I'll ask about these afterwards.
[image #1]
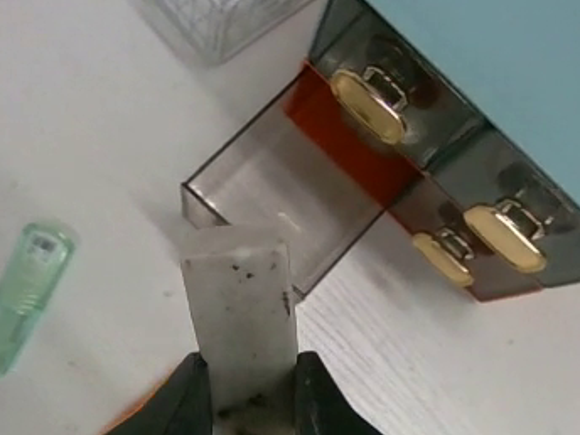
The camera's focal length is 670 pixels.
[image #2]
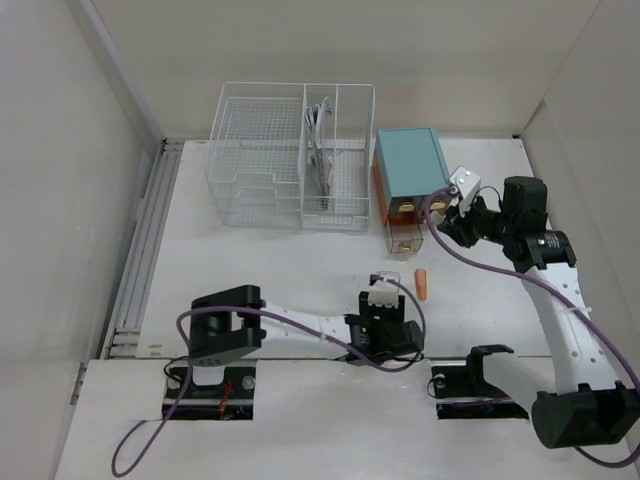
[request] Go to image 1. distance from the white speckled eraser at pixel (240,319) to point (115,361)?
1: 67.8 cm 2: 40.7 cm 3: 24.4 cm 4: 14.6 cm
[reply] 3
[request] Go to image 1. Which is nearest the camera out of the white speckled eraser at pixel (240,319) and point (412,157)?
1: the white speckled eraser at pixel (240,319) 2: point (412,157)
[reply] 1
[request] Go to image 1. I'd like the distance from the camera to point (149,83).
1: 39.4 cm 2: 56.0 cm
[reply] 1
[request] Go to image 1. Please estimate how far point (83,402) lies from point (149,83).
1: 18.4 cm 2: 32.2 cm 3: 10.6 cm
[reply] 1
